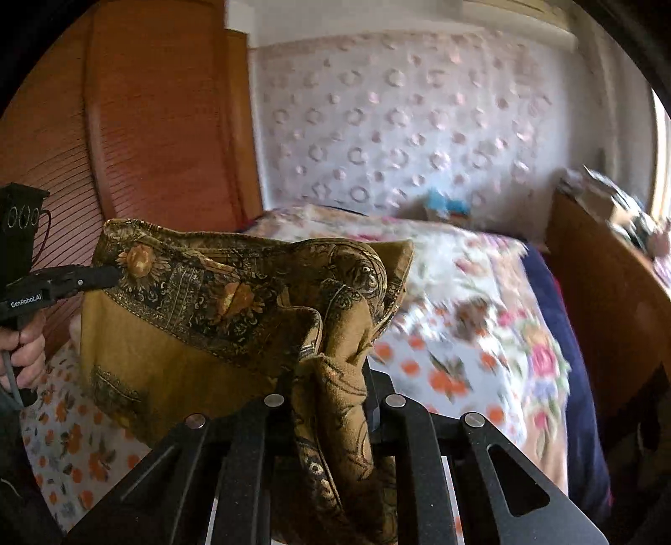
**Question:** Distance, the point at (232, 210) to the point at (301, 135)? Measure in cm. Roughly is fine. Just the number.
**Answer:** 94

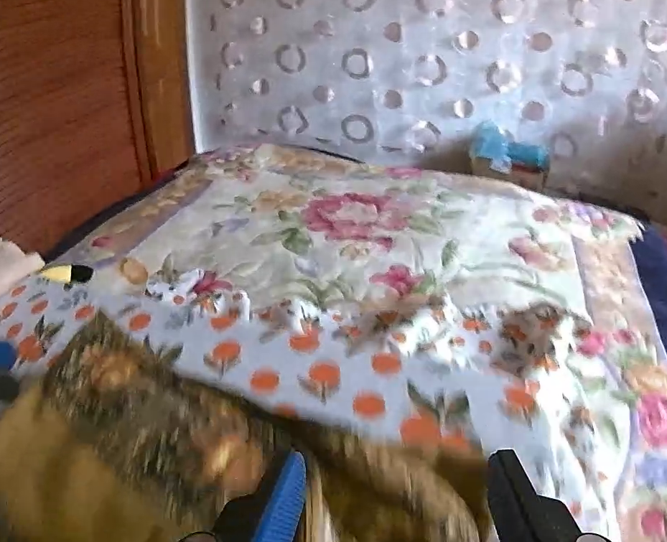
**Question:** Distance, the point at (632, 207) to the point at (214, 27)? Measure in cm. Roughly is fine. Just the number.
**Answer:** 205

